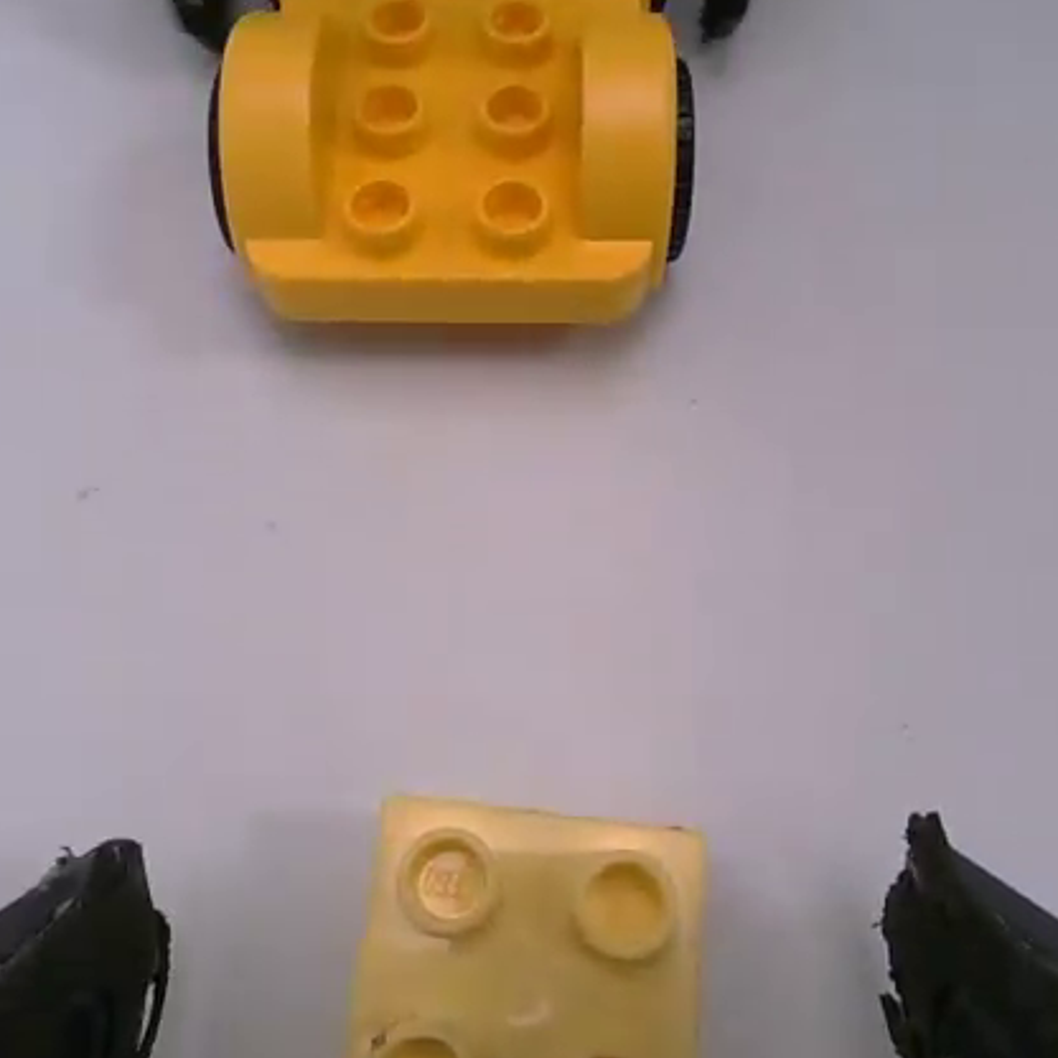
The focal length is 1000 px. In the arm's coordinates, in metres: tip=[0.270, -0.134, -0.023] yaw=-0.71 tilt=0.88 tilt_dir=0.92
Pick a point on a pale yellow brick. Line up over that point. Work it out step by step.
Pale yellow brick: pixel (527, 1003)
Going straight down, the gripper lands at: (515, 901)
Error right in the image ~ 0.001 m
Error up in the image ~ -0.009 m
Image right, in the arm's axes = (cos(yaw), sin(yaw)) = (cos(-0.71), sin(-0.71)) = (0.758, -0.652)
Image up, in the arm's axes = (-sin(yaw), cos(yaw)) = (0.652, 0.758)
Move = error right * image right + error up * image up = 0.001 * (0.758, -0.652) + (-0.009) * (0.652, 0.758) = (-0.005, -0.007) m
Goal = tip + move = (0.270, -0.134) + (-0.005, -0.007) = (0.265, -0.141) m
Distance to move = sqrt((-0.005)**2 + (-0.007)**2) = 0.009 m
Lined up before the move (within 0.02 m)? 0.009 < 0.02, so yes
